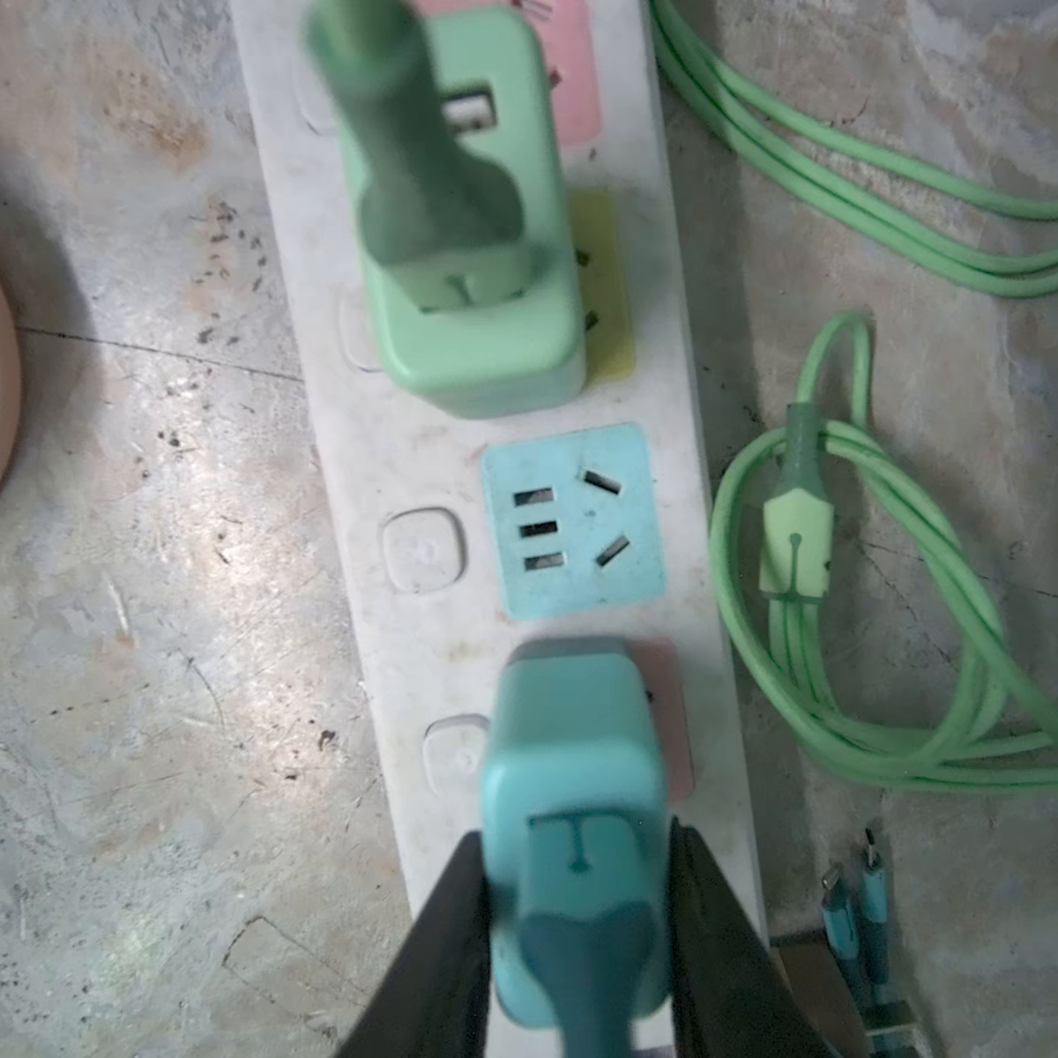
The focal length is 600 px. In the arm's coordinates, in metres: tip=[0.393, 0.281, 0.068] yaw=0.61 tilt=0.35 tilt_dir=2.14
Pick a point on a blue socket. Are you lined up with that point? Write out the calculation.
Blue socket: at (571, 518)
Going straight down, the gripper lands at: (566, 695)
Error right in the picture ≈ 0.001 m
Error up in the picture ≈ 0.047 m
Picture right, in the arm's axes = (cos(yaw), sin(yaw)) = (cos(0.61), sin(0.61)) = (0.820, 0.573)
Picture up, in the arm's axes = (-sin(yaw), cos(yaw)) = (-0.573, 0.820)
Move = error right × picture right + error up × picture up = 0.001 × (0.820, 0.573) + 0.047 × (-0.573, 0.820) = (-0.026, 0.039) m
Target = tip + move = (0.393, 0.281) + (-0.026, 0.039) = (0.367, 0.320) m
Distance to move = √((-0.026)² + 0.039²) = 0.047 m
Lined up (within 0.02 m)? 0.047 ≥ 0.02, so no
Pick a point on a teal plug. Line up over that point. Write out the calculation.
Teal plug: at (577, 769)
Going straight down, the gripper lands at: (566, 695)
Error right in the picture ≈ 0.000 m
Error up in the picture ≈ 0.022 m (measured parallel to the ground, though from here the point appears below the landing spot)
Picture right, in the arm's axes = (cos(yaw), sin(yaw)) = (cos(0.61), sin(0.61)) = (0.820, 0.573)
Picture up, in the arm's axes = (-sin(yaw), cos(yaw)) = (-0.573, 0.820)
Move = error right × picture right + error up × picture up = 0.000 × (0.820, 0.573) + 0.022 × (-0.573, 0.820) = (-0.013, 0.018) m
Target = tip + move = (0.393, 0.281) + (-0.013, 0.018) = (0.380, 0.299) m
Distance to move = √((-0.013)² + 0.018²) = 0.022 m
Lined up already (within 0.02 m)? 0.022 ≥ 0.02, so no
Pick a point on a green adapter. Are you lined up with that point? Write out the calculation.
Green adapter: at (484, 301)
Going straight down, the gripper lands at: (566, 695)
Error right in the picture ≈ -0.010 m
Error up in the picture ≈ 0.077 m
Picture right, in the arm's axes = (cos(yaw), sin(yaw)) = (cos(0.61), sin(0.61)) = (0.820, 0.573)
Picture up, in the arm's axes = (-sin(yaw), cos(yaw)) = (-0.573, 0.820)
Move = error right × picture right + error up × picture up = -0.010 × (0.820, 0.573) + 0.077 × (-0.573, 0.820) = (-0.052, 0.057) m
Target = tip + move = (0.393, 0.281) + (-0.052, 0.057) = (0.341, 0.338) m
Distance to move = √((-0.052)² + 0.057²) = 0.077 m
Lined up (within 0.02 m)? 0.077 ≥ 0.02, so no
